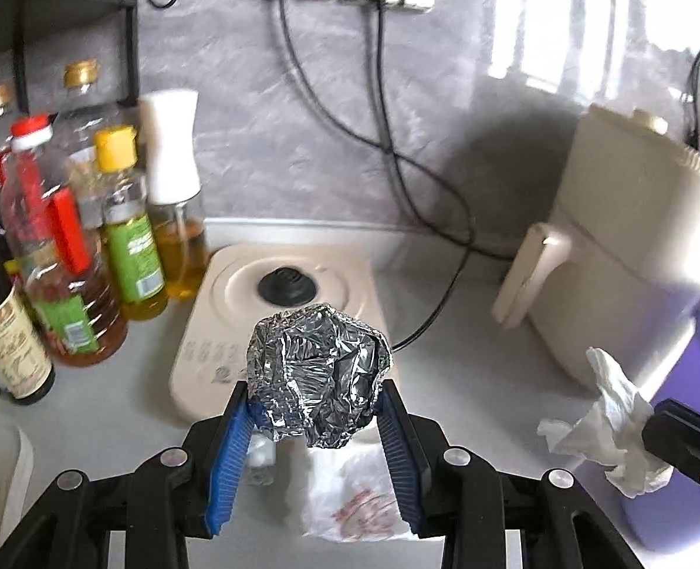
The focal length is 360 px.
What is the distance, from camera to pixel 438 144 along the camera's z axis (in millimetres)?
368

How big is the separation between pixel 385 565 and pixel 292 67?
0.41 metres

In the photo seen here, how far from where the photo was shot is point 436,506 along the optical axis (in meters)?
0.07

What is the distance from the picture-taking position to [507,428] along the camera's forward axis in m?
0.27

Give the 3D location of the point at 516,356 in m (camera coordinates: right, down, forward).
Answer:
(0.174, 0.071, 0.340)

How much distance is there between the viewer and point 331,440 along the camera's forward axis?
0.330 feet

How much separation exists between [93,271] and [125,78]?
0.20 m

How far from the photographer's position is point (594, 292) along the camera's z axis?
0.919ft

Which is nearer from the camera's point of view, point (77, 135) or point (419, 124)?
point (77, 135)

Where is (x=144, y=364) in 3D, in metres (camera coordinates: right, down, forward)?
(-0.178, 0.069, 0.272)

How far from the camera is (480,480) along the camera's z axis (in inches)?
2.69

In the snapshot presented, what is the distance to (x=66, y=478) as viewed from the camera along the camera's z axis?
0.05 metres

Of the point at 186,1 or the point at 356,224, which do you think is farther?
the point at 356,224

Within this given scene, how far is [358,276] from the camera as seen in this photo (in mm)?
370

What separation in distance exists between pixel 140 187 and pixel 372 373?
268mm

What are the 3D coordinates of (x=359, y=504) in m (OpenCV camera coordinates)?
(0.009, 0.141, 0.201)

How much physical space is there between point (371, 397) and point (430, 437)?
2.3 cm

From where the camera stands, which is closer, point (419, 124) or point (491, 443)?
point (491, 443)

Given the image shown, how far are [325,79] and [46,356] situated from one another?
0.37m

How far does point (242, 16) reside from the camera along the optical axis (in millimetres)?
265

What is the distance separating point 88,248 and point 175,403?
138 millimetres
